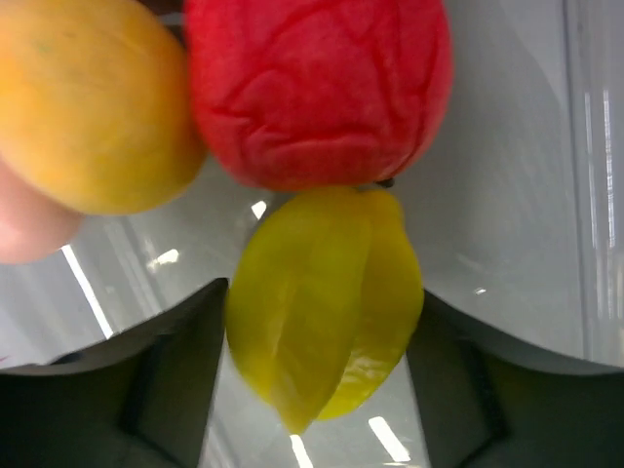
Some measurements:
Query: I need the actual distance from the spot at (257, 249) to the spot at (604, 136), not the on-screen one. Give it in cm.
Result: 11.8 cm
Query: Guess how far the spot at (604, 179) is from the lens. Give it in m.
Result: 0.128 m
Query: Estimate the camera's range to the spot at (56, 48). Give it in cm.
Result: 8.2 cm
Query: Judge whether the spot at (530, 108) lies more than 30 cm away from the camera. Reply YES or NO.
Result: NO
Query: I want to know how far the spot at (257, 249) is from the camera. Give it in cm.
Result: 11.0 cm
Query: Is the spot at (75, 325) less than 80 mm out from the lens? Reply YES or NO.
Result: NO
